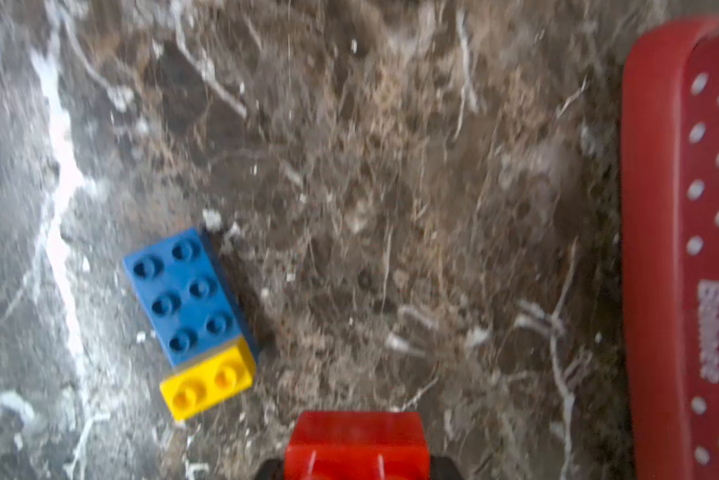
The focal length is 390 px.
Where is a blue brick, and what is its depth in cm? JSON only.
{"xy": [175, 274], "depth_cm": 16.5}
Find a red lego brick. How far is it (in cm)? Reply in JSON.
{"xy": [357, 455], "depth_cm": 8.4}
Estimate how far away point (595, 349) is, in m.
0.229
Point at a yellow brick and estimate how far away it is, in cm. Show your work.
Location: (222, 373)
Edge pixels: (199, 360), (221, 401)
Apparent span = sqrt((221 - 199)^2 + (401 - 360)^2) = 47 px
Real span ≈ 1.8 cm
Depth = focal length * real span / apparent span = 390 * 1.8 / 47 = 14.9 cm
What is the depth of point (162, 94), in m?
0.177
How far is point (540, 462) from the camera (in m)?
0.227
